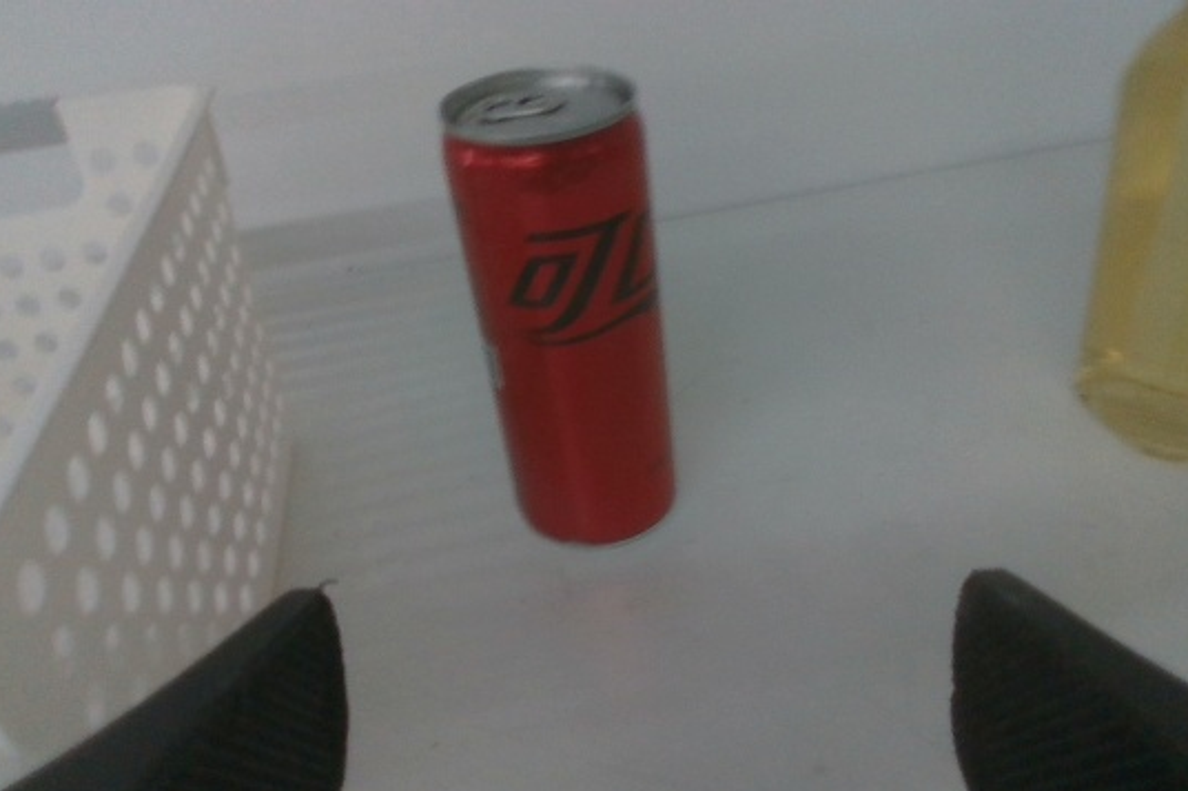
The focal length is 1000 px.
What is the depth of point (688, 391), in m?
0.408
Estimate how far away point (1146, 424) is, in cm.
34.0
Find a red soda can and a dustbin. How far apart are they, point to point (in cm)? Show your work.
Red soda can: pixel (564, 304), depth ≈ 27.4 cm
Dustbin: pixel (83, 422), depth ≈ 19.2 cm
Offset across the image ≈ 9.2 cm
Depth offset = 27.4 - 19.2 = 8.2 cm
Distance = sqrt(offset across the image^2 + depth offset^2) = sqrt(9.2^2 + 8.2^2) = 12.3 cm
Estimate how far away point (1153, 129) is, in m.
0.300
